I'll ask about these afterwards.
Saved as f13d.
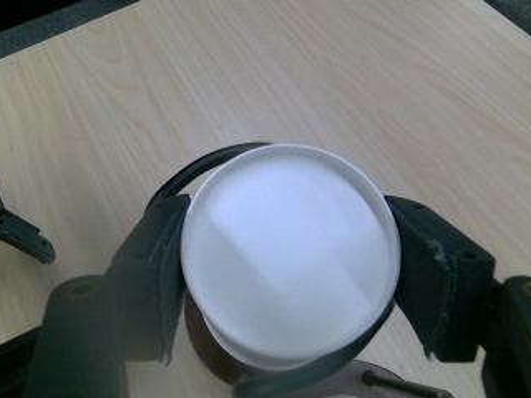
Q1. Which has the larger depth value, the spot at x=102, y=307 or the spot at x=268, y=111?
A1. the spot at x=268, y=111

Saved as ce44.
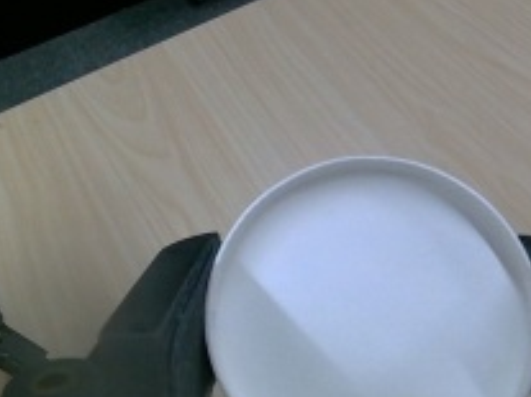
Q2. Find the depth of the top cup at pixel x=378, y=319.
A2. 83 mm

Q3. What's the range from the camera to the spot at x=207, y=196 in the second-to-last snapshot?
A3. 89 mm

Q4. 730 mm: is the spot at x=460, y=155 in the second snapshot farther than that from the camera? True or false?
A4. false

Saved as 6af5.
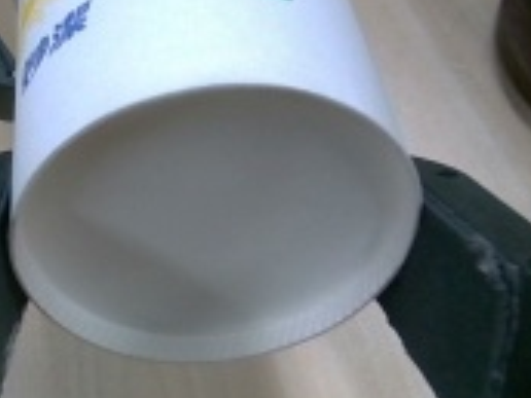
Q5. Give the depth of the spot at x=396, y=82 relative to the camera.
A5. 227 mm

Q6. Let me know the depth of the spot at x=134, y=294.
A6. 80 mm

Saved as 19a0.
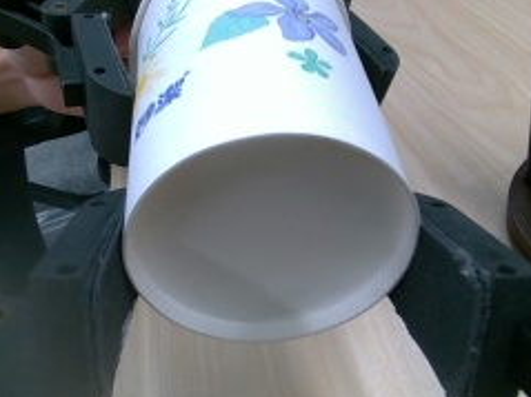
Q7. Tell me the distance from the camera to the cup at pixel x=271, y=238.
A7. 81 mm

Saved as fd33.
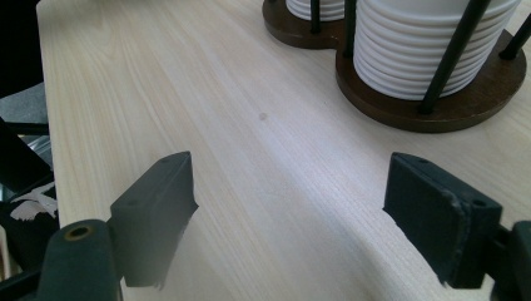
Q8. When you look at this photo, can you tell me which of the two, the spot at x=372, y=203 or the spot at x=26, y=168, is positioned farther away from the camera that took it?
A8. the spot at x=26, y=168

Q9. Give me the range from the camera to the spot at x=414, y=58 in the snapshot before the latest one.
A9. 354 mm

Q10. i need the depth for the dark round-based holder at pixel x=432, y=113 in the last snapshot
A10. 150 mm

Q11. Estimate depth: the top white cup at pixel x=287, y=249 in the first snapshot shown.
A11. 86 mm

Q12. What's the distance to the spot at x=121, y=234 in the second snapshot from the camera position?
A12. 358 mm

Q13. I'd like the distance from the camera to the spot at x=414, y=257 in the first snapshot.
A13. 83 mm

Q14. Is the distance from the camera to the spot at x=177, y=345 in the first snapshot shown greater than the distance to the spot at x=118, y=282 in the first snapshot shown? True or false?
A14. true

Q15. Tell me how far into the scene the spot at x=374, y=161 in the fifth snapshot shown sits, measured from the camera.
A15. 155 mm

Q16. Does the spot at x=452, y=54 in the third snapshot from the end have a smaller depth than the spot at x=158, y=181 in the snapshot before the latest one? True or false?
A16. false

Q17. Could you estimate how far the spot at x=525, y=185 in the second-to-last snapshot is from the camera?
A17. 234 mm

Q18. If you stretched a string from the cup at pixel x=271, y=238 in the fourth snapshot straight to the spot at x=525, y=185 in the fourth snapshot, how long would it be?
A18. 194 mm

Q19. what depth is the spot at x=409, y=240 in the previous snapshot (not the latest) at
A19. 85 mm

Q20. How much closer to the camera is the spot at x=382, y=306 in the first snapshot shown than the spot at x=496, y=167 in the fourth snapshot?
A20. 180 mm

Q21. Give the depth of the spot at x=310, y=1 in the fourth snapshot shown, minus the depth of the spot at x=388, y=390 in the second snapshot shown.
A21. 20 mm

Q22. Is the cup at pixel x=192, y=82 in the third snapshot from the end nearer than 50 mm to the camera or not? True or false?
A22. false

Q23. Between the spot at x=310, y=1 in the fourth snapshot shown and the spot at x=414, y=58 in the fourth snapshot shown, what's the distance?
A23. 279 mm

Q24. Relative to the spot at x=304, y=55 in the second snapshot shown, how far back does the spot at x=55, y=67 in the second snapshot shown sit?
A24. 965 mm

